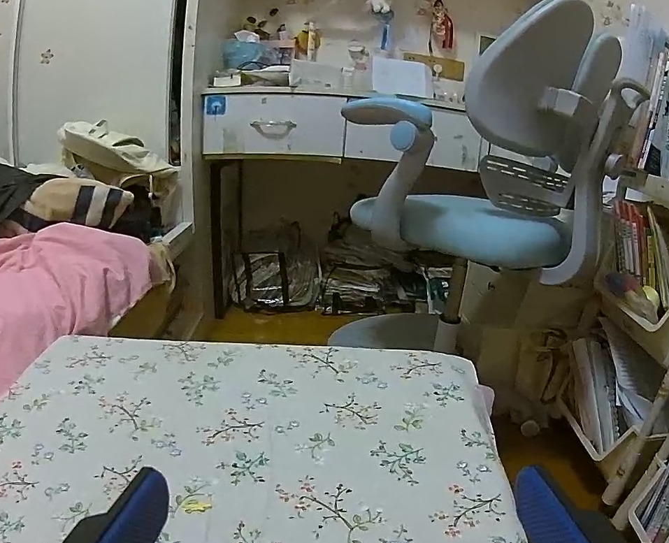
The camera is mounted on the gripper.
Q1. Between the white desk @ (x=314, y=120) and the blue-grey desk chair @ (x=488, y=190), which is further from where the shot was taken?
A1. The white desk

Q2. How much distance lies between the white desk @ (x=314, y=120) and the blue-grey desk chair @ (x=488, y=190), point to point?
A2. 68.3 cm

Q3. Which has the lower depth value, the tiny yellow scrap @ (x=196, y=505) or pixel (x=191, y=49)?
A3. The tiny yellow scrap @ (x=196, y=505)

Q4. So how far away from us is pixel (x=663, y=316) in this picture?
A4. 62.1 cm

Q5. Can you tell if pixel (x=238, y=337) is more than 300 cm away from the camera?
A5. No

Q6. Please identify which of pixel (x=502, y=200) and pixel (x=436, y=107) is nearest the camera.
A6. Pixel (x=502, y=200)

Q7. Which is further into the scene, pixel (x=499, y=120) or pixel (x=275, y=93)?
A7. Pixel (x=275, y=93)

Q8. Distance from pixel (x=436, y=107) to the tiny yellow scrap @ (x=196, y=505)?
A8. 121.2 cm

